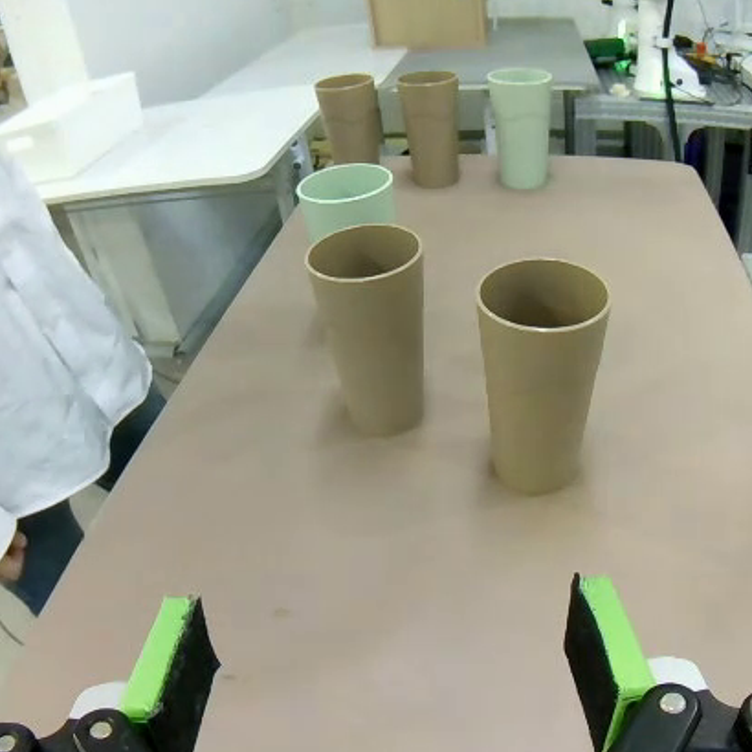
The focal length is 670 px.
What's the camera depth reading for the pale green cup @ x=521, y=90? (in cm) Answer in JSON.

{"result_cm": 77.9}

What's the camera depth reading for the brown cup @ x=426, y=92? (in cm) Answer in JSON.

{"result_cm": 82.6}

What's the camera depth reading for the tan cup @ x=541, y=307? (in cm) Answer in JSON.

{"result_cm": 45.3}

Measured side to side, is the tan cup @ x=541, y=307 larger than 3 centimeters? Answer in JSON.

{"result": true}

